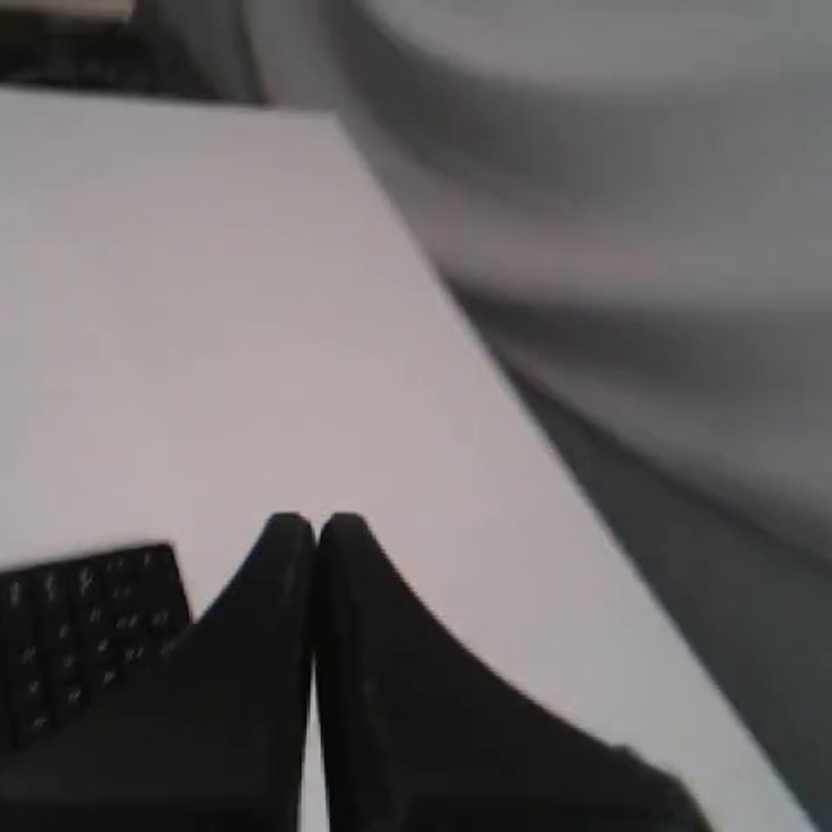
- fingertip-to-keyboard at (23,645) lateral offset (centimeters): left 15.4
